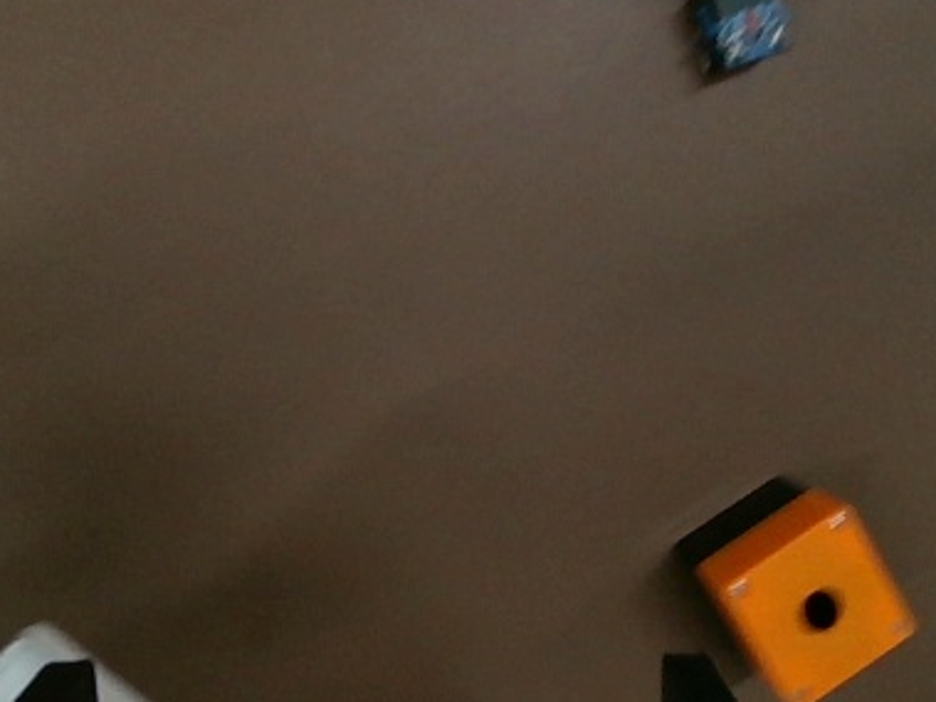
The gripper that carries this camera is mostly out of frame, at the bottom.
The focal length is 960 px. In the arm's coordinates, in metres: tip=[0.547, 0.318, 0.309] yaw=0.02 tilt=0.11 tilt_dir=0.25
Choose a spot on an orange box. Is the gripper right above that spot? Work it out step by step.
Orange box: pixel (803, 601)
Spot straight below the gripper: (347, 390)
Error right in the picture ≈ 0.216 m
Error up in the picture ≈ -0.103 m
Picture right, in the arm's axes = (cos(yaw), sin(yaw)) = (cos(0.02), sin(0.02)) = (1.000, 0.020)
Picture up, in the arm's axes = (-sin(yaw), cos(yaw)) = (-0.020, 1.000)
Move = error right * picture right + error up * picture up = 0.216 * (1.000, 0.020) + (-0.103) * (-0.020, 1.000) = (0.218, -0.099) m
Target = tip + move = (0.547, 0.318) + (0.218, -0.099) = (0.765, 0.219) m
Length of the move = sqrt(0.218^2 + (-0.099)^2) = 0.239 m
Lined up (within 0.02 m)? 0.239 >= 0.02, so no
